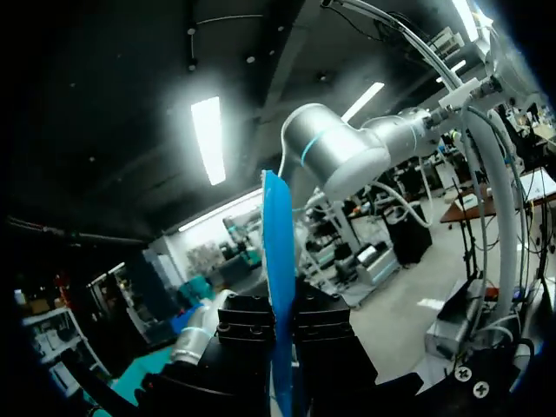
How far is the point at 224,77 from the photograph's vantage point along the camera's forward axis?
2.014 meters

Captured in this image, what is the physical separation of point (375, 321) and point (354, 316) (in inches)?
9.93

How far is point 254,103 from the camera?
2.769m

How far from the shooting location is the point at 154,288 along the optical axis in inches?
53.14

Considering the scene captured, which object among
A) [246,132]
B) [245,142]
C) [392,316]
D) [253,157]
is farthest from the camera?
[253,157]

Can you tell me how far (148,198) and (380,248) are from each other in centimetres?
540.3

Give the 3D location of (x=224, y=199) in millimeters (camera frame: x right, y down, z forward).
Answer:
(-2061, -539, 5909)

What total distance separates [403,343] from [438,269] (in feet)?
3.009

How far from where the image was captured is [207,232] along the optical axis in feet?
19.256

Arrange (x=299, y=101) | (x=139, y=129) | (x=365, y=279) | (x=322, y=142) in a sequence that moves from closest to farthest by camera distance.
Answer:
(x=322, y=142)
(x=365, y=279)
(x=139, y=129)
(x=299, y=101)

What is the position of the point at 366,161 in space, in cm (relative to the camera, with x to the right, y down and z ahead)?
(12.6, -8.5, 26.1)

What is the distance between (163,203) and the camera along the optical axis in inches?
193.63

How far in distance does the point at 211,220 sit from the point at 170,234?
1.648 meters

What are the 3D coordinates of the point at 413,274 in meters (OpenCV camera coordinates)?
(1.333, 0.625, 1.518)

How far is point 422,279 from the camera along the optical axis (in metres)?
1.351

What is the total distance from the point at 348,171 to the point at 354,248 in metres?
1.931

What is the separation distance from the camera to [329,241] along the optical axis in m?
3.709

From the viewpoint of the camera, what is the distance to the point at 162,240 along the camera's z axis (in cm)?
550.8

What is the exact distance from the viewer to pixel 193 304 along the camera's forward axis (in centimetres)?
161.2

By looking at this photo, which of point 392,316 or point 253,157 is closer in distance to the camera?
point 392,316

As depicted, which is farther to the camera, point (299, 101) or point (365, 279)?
point (299, 101)

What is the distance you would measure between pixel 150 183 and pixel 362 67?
5661 mm

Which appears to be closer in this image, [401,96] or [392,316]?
[392,316]
